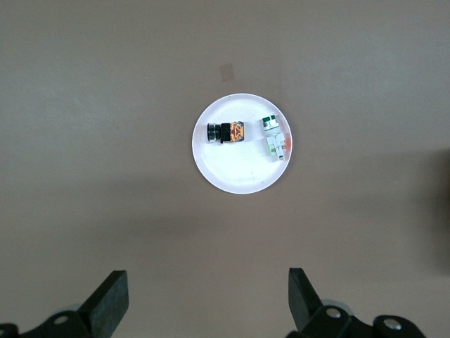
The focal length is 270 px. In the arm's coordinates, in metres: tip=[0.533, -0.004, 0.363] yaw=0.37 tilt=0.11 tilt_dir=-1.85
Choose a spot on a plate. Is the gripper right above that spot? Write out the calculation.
Plate: at (242, 167)
Spot straight below the gripper: (235, 170)
Gap right in the picture ≈ 0.014 m
Gap up in the picture ≈ 0.006 m
Picture right, in the arm's axes = (cos(yaw), sin(yaw)) = (cos(0.37), sin(0.37)) = (0.932, 0.362)
Picture up, in the arm's axes = (-sin(yaw), cos(yaw)) = (-0.362, 0.932)
Move = gap right × picture right + gap up × picture up = 0.014 × (0.932, 0.362) + 0.006 × (-0.362, 0.932) = (0.011, 0.011) m
Target = tip + move = (0.533, -0.004) + (0.011, 0.011) = (0.544, 0.007) m
Length of the move = √(0.011² + 0.011²) = 0.016 m
Lined up (within 0.02 m)? 0.016 < 0.02, so yes
